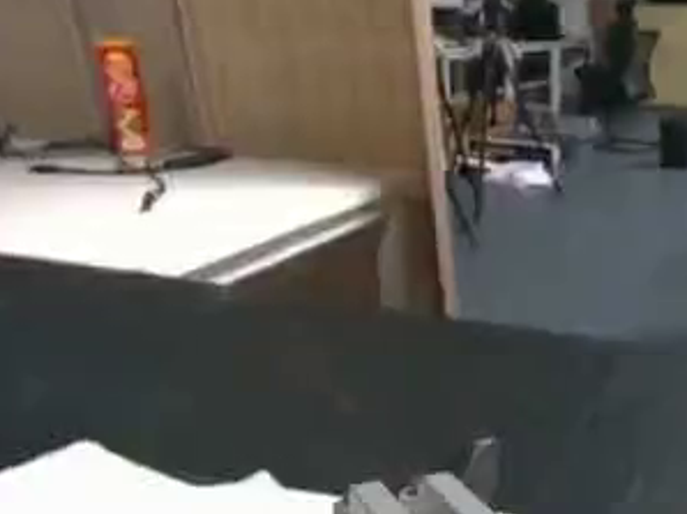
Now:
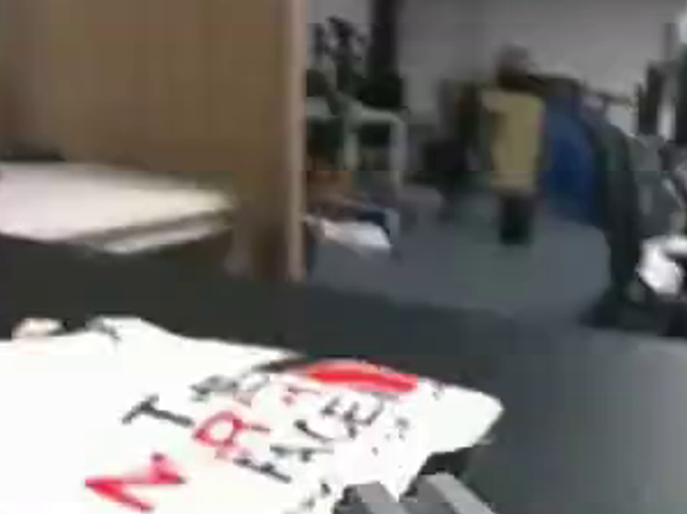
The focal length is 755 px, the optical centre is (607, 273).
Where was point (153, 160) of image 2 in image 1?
[308, 144]
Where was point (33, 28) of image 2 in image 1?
[189, 28]
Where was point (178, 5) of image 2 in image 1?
out of view
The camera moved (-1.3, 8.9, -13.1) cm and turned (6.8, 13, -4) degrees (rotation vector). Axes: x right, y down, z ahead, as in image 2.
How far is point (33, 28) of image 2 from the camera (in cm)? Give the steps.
Match in image 1: (189, 28)
Lens distortion: too large to triangulate
Depth: about 155.0 cm
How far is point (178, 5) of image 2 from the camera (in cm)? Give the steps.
Match in image 1: out of view, so can't triangulate
Depth: about 151.5 cm
